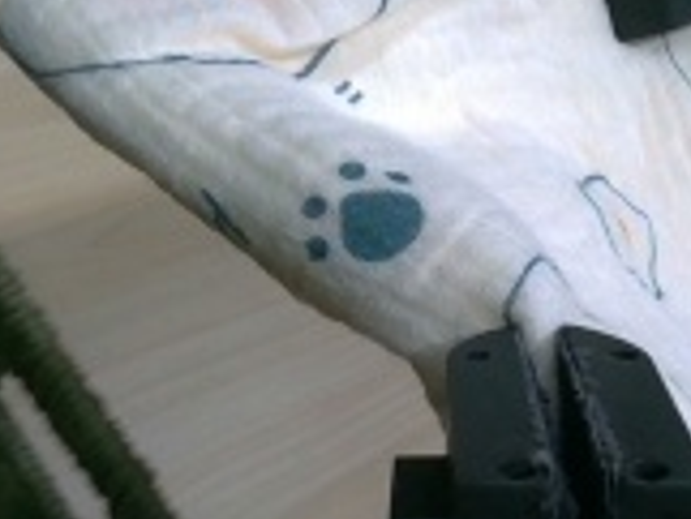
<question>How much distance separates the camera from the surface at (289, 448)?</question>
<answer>0.348 m</answer>
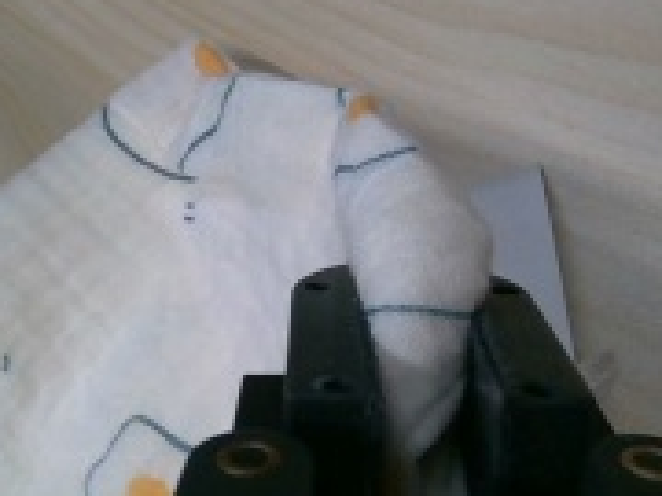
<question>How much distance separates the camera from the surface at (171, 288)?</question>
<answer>0.158 m</answer>
